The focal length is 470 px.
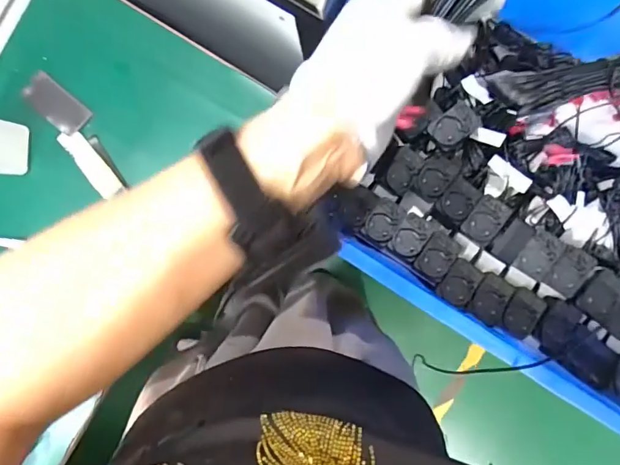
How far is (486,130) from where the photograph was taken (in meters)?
0.605

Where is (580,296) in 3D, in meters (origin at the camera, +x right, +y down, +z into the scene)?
(0.339, 0.080, 0.587)

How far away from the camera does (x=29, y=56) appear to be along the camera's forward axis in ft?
1.669

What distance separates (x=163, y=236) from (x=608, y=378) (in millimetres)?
609

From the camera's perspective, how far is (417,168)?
0.604 m

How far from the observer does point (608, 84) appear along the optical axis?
0.905 feet

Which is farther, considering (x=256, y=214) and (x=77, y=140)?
(x=77, y=140)

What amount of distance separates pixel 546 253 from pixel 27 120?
62.3cm

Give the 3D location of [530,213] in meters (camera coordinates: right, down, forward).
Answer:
(0.293, -0.025, 0.620)

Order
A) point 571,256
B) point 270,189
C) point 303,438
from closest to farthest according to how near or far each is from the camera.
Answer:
point 270,189, point 303,438, point 571,256

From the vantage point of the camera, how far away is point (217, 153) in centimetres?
21.9

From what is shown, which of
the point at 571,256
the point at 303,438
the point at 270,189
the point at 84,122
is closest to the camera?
the point at 270,189

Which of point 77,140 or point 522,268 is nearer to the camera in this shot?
point 77,140

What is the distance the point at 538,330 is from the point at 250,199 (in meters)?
0.495

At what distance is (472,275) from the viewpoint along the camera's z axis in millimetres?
588

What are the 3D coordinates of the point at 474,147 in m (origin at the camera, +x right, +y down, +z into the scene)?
(0.215, -0.111, 0.611)

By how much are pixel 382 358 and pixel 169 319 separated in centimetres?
33.4

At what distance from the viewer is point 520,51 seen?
2.036 ft

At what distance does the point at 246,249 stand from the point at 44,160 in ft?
1.304

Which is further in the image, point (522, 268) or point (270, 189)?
point (522, 268)

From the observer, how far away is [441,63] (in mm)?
252

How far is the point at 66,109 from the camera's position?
503 millimetres

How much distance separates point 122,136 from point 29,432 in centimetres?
36.6
